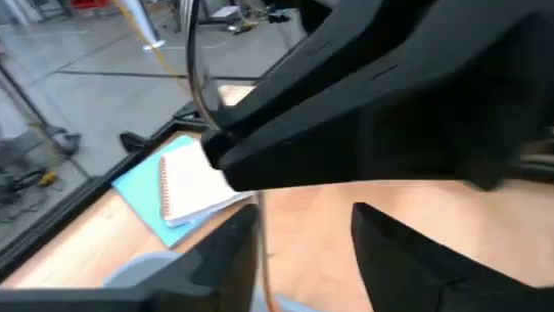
Depth comparison between point 543,214 and point 136,124: which is farther? point 136,124
Which is farther away in this picture, point 367,253 or point 222,204? point 222,204
Quick one: depth of point 0,67 in cm? No need to be exact. Digits only. 251
Could you estimate how far point 141,117 is from the camera in cm? No need to be exact. Digits only. 281
Roughly how far is point 367,253 from point 0,67 in the actual scene in cm? No need to be exact. Digits only. 330
how far away is point 141,117 from point 543,214
Report lengths in cm. No need to be exact. Digits only. 288
Let me know the depth of point 196,175. Report lengths in cm. No need to be exact. Digits only. 50
